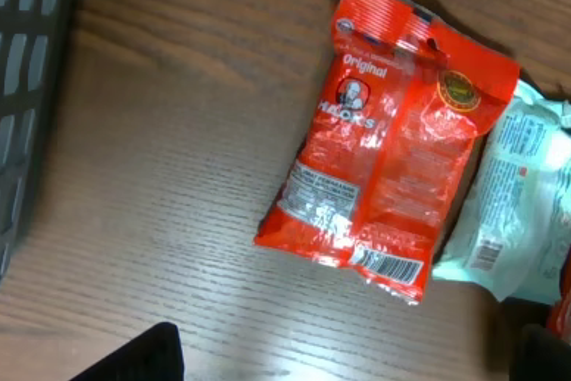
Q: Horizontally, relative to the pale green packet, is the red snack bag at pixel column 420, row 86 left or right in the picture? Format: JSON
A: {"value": "left"}
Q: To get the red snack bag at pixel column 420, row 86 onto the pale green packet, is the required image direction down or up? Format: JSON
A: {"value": "down"}
